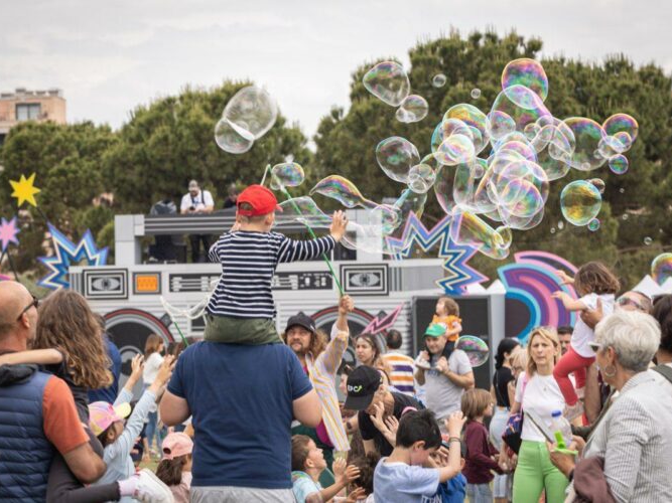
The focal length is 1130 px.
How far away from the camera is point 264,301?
15.5ft

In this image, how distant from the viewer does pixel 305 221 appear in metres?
6.58

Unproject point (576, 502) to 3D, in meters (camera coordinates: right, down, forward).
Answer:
(0.87, 0.91, 4.10)

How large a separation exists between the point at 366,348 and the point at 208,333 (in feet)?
12.6

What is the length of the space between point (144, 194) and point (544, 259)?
1877 cm

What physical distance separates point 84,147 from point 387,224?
3892 centimetres

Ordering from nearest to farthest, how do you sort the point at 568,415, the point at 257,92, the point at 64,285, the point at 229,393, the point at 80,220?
the point at 229,393 < the point at 568,415 < the point at 257,92 < the point at 64,285 < the point at 80,220

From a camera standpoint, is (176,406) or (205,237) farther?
(205,237)

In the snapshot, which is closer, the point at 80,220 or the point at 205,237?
the point at 205,237

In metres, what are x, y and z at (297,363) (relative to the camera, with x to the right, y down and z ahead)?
(-0.16, 0.47, 4.77)

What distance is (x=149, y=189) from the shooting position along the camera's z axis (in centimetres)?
3804

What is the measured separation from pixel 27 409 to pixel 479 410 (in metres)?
4.63

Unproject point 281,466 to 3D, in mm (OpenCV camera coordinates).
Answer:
(-226, 895, 4710)

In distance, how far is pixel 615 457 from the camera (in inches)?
161

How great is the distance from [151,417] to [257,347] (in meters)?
10.4

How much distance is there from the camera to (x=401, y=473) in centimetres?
561

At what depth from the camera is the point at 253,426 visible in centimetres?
465

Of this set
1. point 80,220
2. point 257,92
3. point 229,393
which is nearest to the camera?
point 229,393

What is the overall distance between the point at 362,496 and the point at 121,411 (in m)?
1.67

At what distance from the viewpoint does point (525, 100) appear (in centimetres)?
1007

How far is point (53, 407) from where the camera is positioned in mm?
3966

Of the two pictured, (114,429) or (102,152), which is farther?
(102,152)

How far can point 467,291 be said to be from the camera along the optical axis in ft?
63.8
